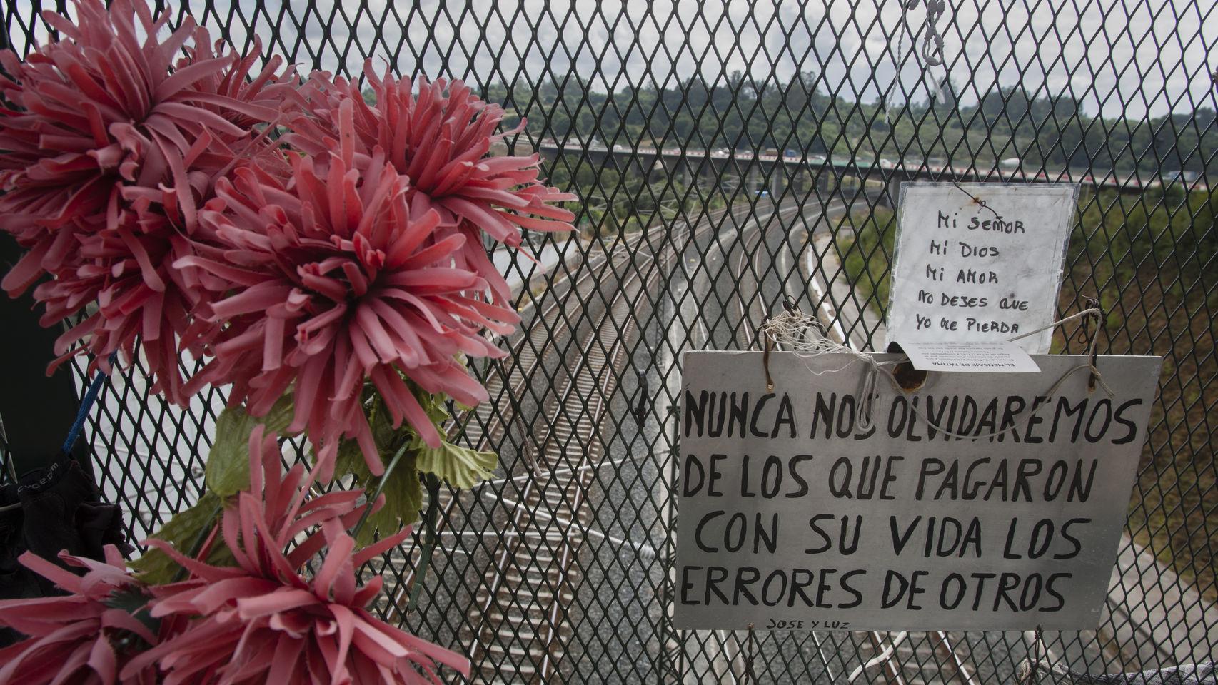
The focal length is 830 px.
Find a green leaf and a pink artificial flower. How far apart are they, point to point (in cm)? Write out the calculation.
Green leaf: at (393, 491), depth ≈ 49.4 cm
Pink artificial flower: at (340, 298), depth ≈ 35.4 cm
Gap in the image plane ≈ 10.8 cm
Depth gap = 49.4 - 35.4 = 14.0 cm
Total distance = √(gap in the image plane² + depth gap²) = √(10.8² + 14.0²) = 17.7 cm
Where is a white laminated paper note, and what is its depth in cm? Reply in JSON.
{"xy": [978, 262], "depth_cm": 66.5}
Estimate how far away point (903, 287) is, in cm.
67.1
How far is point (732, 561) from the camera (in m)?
0.70
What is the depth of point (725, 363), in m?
0.63
